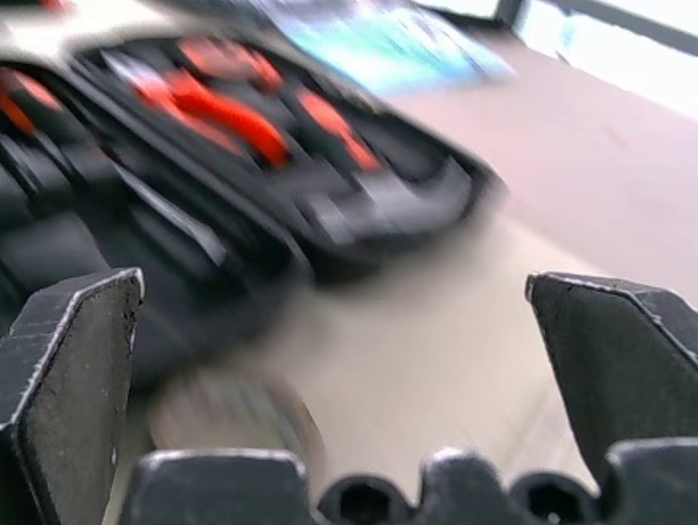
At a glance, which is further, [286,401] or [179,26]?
[179,26]

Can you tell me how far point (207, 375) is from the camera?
21.1 cm

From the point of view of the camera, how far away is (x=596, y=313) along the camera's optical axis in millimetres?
87

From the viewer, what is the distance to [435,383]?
24.7 centimetres

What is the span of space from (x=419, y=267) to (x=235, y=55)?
21.0cm

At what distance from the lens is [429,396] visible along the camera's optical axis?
0.241 meters

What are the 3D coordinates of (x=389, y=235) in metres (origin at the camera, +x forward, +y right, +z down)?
(0.288, 0.018, -0.012)

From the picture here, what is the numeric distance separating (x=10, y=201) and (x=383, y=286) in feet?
0.544

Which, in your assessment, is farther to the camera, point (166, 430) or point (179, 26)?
point (179, 26)

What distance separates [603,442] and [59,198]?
0.787 ft

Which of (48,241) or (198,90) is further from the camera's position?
(198,90)

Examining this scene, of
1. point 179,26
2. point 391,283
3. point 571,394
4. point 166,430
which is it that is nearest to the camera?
point 571,394

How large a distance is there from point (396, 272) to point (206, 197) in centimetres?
9.8

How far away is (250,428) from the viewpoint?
199mm

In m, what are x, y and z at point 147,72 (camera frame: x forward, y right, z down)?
(0.380, -0.124, -0.118)

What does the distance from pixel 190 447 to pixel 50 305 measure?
0.123m

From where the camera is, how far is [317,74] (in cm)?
41.4

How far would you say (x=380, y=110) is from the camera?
38.2 cm

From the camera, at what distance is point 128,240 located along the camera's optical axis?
0.248m

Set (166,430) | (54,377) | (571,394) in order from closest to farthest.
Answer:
(54,377)
(571,394)
(166,430)

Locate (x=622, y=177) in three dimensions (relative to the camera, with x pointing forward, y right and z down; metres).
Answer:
(0.481, 0.201, -0.063)

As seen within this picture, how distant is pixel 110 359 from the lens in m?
0.084

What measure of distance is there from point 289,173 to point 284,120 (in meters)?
0.060
